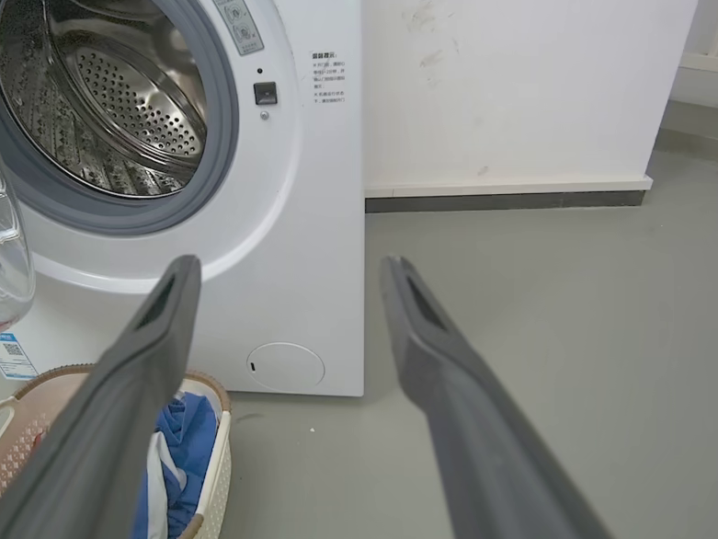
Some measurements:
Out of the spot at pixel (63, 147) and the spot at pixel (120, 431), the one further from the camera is the spot at pixel (63, 147).
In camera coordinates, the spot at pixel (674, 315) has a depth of 35.4 in.
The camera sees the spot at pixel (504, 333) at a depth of 33.8 in.
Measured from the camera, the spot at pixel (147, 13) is 27.7 in away.
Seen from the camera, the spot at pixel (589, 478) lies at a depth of 25.5 in.
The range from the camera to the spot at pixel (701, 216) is 45.5 in.
